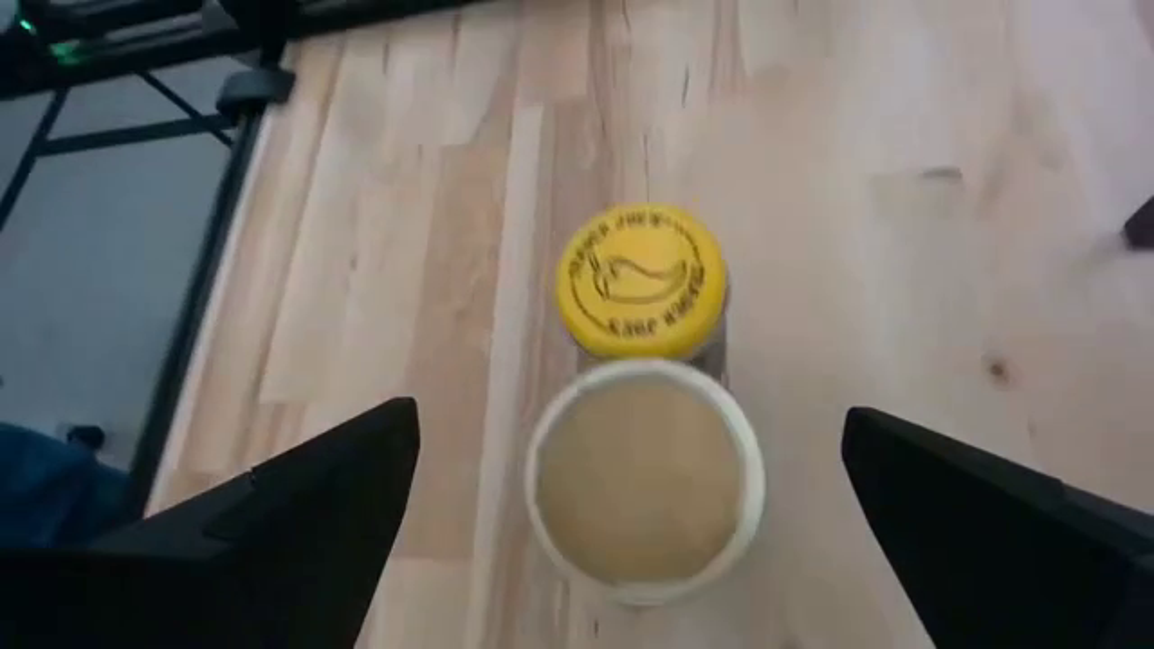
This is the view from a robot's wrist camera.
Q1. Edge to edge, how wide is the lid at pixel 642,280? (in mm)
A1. 47

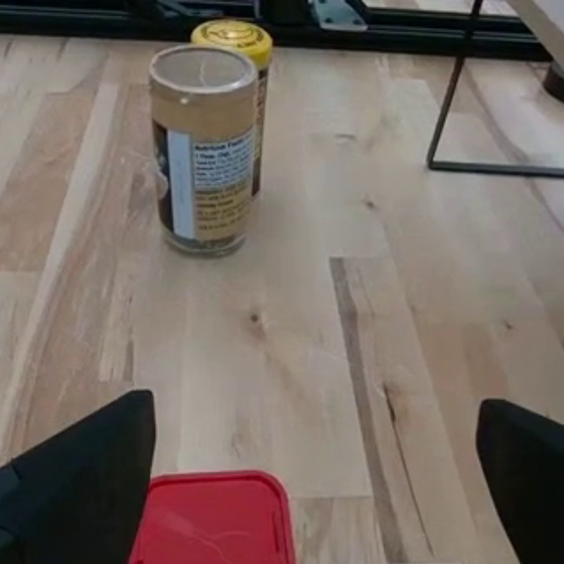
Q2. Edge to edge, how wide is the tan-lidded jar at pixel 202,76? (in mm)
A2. 54

